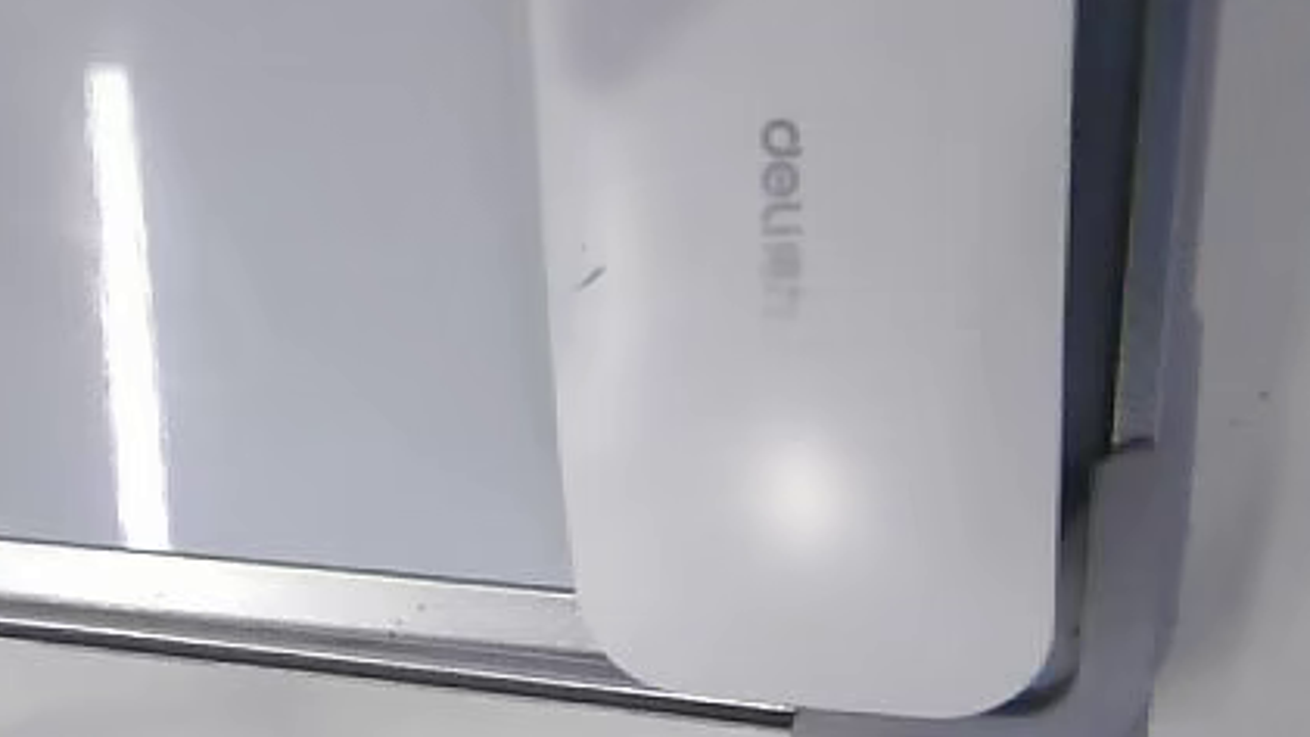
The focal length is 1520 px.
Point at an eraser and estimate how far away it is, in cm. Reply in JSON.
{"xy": [819, 253], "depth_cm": 18.1}
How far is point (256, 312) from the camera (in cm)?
25.2
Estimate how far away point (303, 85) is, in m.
0.237
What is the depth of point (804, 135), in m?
0.178
